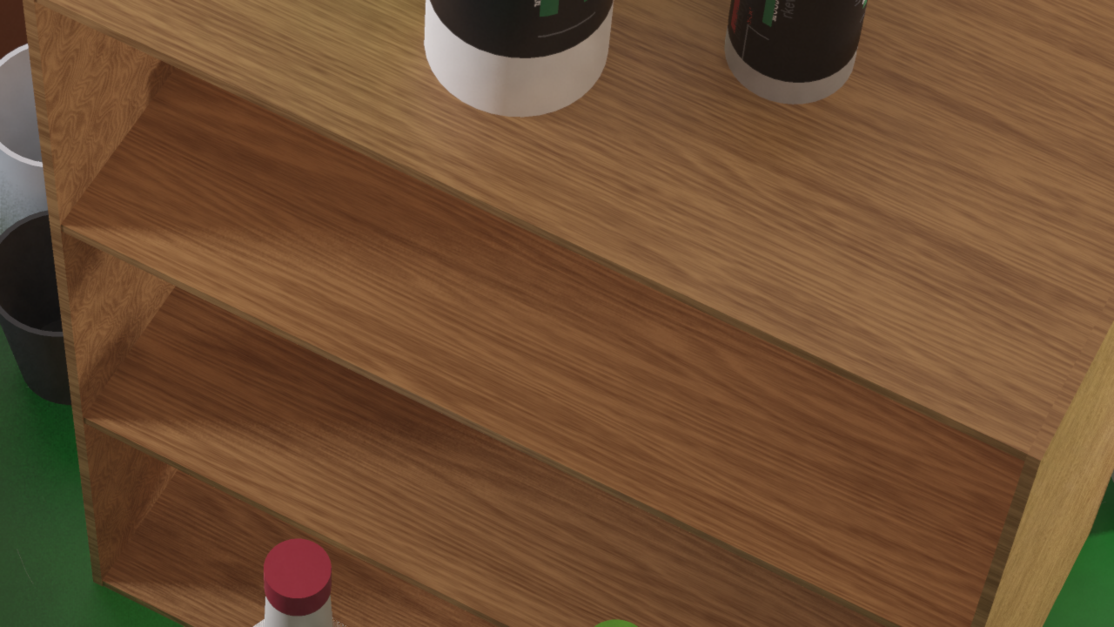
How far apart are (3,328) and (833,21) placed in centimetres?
65.6

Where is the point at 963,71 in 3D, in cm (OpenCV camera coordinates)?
(16.8, -10.0, 145.8)

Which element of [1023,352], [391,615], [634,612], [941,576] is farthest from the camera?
[391,615]

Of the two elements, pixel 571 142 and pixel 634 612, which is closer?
pixel 571 142

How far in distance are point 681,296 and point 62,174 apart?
32.8 cm

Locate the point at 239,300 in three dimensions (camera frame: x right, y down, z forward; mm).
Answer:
(-142, -6, 1581)

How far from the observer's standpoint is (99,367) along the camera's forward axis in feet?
5.68

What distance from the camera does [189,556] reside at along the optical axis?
1896mm

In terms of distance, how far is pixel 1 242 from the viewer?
6.223 feet

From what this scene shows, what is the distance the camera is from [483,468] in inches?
68.44

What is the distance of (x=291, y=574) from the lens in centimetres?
156.1

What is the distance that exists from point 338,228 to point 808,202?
274mm

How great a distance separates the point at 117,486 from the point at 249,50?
0.45 m

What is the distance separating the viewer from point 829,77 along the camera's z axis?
1.44m

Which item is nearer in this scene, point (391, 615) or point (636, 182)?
point (636, 182)

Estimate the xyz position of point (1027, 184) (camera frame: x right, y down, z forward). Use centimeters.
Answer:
(19.1, -5.2, 142.9)

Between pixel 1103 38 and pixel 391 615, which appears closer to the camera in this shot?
pixel 1103 38

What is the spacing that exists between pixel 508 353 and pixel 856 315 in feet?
0.76

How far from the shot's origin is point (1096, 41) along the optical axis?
147.0 cm

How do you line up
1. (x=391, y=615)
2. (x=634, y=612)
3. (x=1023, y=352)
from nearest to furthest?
(x=1023, y=352)
(x=634, y=612)
(x=391, y=615)

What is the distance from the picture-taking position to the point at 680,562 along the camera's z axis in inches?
67.57

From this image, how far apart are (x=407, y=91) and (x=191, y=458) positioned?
0.36m

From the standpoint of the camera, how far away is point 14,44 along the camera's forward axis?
2517 mm
